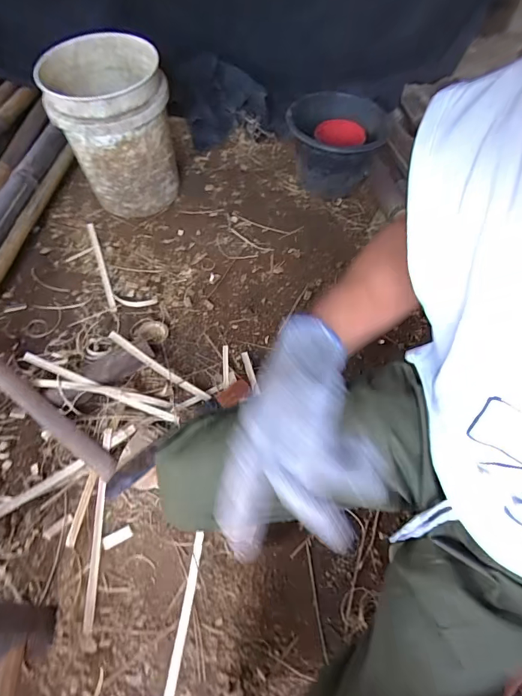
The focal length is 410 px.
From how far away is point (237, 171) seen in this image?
4.452ft

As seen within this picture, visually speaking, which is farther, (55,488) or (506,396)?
(55,488)

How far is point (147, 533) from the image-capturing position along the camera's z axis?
2.435 feet

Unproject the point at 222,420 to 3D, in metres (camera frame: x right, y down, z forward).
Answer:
(-0.044, 0.084, 0.478)

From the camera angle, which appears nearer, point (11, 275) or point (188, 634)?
point (188, 634)

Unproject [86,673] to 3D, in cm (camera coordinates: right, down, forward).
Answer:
(-26.9, 50.0, 63.3)

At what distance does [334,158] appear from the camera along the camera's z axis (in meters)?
1.12

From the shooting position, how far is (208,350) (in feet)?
3.24

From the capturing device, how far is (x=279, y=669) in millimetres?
625

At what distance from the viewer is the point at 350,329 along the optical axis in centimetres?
40.2

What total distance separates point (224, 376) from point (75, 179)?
2.981 feet

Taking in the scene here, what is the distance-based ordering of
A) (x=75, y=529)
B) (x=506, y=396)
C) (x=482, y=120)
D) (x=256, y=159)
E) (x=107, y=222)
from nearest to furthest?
(x=482, y=120), (x=506, y=396), (x=75, y=529), (x=107, y=222), (x=256, y=159)

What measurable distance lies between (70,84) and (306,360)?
1190 mm

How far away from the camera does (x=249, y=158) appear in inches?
54.87

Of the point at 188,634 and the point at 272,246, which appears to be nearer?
the point at 188,634

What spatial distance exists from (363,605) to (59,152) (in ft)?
4.54

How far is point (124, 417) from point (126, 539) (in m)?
0.24

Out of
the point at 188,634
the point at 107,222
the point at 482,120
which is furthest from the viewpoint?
the point at 107,222

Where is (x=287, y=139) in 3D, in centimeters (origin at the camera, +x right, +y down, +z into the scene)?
(9.1, -72.7, 143.7)

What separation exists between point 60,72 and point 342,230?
840mm

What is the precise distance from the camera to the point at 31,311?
1.05 metres

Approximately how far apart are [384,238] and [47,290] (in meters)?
0.96

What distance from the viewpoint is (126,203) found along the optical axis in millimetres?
1204
